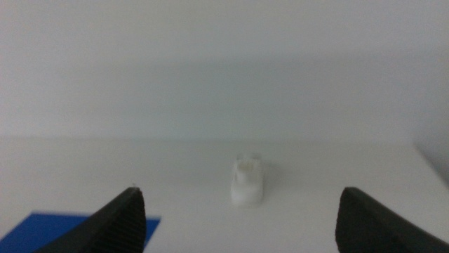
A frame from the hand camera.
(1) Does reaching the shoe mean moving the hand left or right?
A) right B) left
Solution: A) right
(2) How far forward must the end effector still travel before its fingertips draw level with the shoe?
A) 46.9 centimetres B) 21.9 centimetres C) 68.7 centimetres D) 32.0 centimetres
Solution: D) 32.0 centimetres
